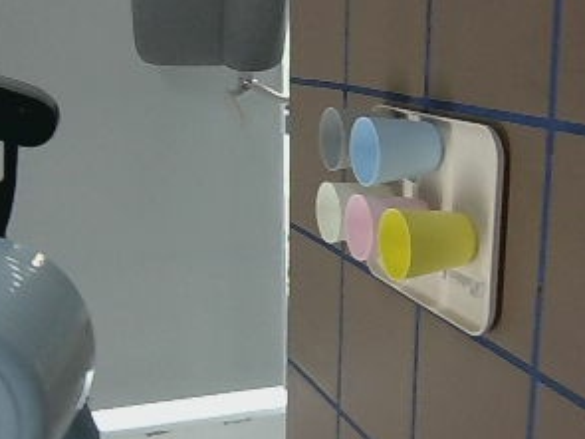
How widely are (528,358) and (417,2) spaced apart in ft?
1.40

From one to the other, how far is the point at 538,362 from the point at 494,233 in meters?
0.13

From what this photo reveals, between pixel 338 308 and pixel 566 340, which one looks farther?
pixel 338 308

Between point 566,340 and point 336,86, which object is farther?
point 336,86

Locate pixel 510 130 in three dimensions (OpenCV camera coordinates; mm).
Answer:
(212, -87, 901)

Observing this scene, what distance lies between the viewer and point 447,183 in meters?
1.02

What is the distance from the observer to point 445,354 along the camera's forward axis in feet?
3.48

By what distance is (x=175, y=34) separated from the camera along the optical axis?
2.51 metres

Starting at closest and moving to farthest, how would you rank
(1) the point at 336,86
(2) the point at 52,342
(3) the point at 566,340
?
(2) the point at 52,342 < (3) the point at 566,340 < (1) the point at 336,86

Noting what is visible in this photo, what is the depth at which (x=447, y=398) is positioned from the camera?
1063 millimetres

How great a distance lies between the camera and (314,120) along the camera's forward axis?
55.25 inches

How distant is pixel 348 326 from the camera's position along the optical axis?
1330 millimetres

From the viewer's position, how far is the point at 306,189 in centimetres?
145.6

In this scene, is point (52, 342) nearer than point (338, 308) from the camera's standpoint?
Yes

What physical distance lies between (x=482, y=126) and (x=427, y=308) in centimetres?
25.1

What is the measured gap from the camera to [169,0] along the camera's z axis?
2484 mm

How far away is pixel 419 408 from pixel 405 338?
0.09 m

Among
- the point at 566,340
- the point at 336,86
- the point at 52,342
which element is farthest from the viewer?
the point at 336,86

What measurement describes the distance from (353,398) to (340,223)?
12.80 inches

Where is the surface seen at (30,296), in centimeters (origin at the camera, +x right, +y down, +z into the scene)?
(-8.6, 2.5, 30.1)

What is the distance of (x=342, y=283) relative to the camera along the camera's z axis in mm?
1344

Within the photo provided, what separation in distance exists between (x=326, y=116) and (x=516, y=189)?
317 mm

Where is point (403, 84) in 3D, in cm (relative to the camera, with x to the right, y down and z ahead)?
(13.4, -16.3, 111.4)
